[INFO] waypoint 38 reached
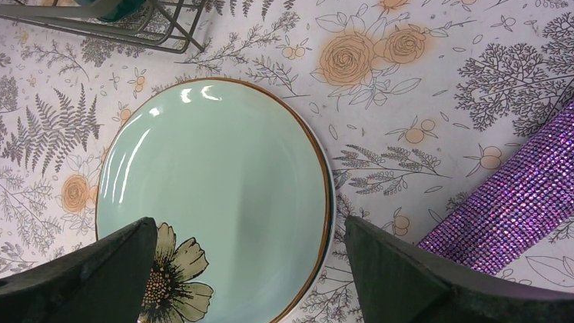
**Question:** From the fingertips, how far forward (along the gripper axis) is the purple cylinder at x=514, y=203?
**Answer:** 0.8 in

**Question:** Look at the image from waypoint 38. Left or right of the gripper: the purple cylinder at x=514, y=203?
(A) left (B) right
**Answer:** B

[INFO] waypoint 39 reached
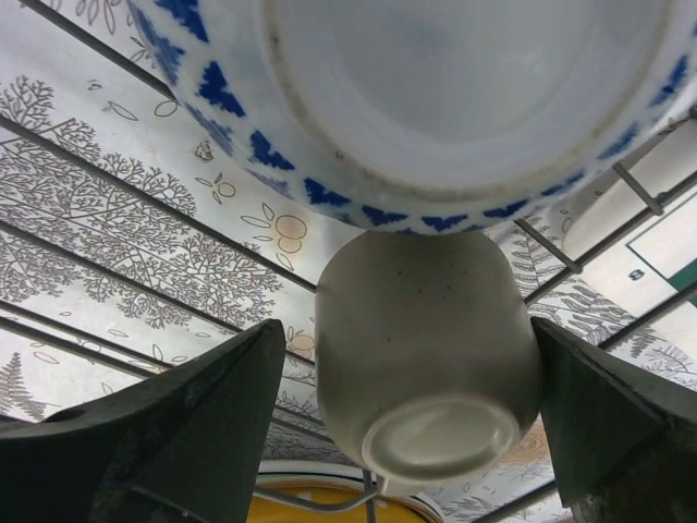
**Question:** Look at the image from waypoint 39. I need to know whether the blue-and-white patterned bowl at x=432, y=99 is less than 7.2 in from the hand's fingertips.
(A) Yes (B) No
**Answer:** A

